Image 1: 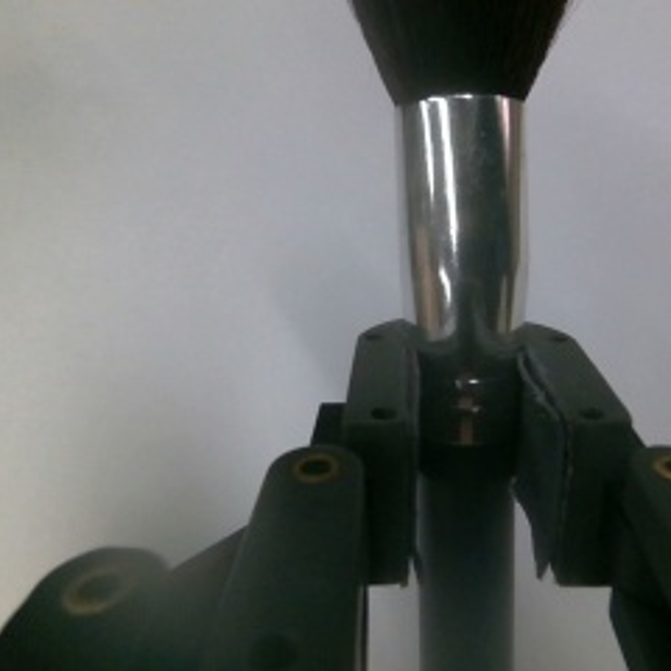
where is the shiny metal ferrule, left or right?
right
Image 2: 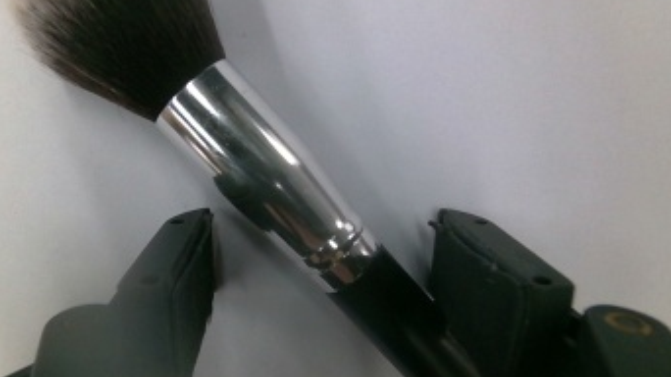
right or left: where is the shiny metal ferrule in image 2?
left
